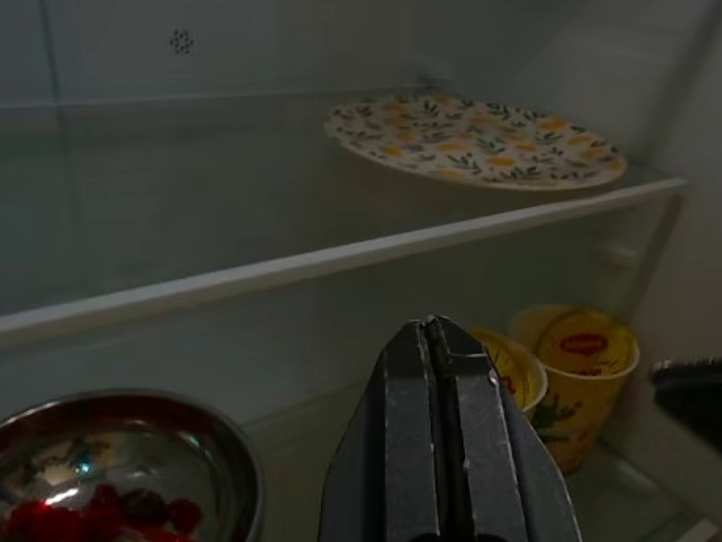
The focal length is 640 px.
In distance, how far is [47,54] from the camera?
415mm

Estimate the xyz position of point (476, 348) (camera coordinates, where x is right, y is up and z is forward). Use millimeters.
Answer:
(17, -11, 90)

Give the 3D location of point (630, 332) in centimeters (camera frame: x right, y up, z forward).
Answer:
(19.1, -4.4, 43.9)

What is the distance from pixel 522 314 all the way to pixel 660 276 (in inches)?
3.80

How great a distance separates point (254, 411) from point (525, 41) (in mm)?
345

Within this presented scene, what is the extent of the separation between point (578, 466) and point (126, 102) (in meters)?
0.41

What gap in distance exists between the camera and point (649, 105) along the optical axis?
1.309ft

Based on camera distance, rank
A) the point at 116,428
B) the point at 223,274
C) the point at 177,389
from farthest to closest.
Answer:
the point at 177,389
the point at 116,428
the point at 223,274

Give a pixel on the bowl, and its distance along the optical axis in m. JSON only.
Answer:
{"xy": [74, 520], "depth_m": 0.335}

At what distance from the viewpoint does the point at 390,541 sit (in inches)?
2.59

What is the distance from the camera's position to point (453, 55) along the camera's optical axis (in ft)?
1.76

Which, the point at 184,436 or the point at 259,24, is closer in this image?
the point at 184,436

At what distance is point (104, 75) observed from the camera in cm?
43.8

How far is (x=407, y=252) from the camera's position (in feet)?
0.94

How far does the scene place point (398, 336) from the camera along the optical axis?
0.311 feet

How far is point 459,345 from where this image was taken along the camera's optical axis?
0.09m

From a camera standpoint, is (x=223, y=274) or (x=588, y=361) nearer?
(x=223, y=274)

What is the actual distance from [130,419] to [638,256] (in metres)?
0.34
